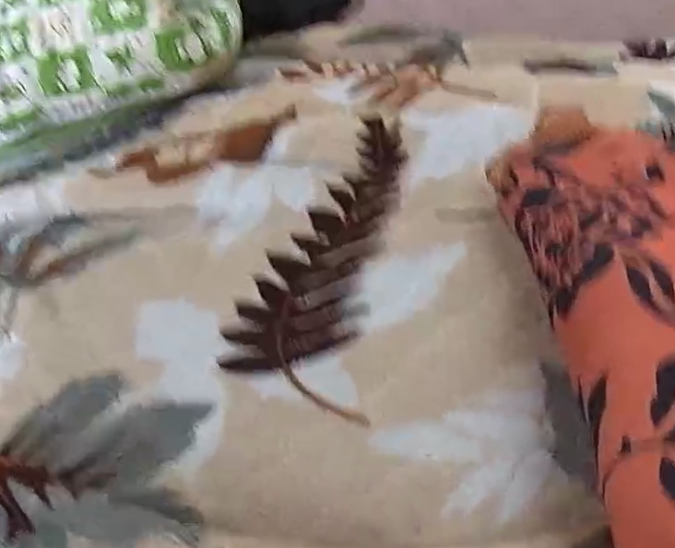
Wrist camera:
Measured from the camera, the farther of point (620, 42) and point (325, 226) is point (620, 42).
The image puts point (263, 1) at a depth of 464 millimeters.
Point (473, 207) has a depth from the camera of 296 millimeters.
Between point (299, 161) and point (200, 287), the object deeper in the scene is point (299, 161).
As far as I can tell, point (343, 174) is 330 millimeters from the camera.
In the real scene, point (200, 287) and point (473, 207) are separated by 147 millimeters, point to point.
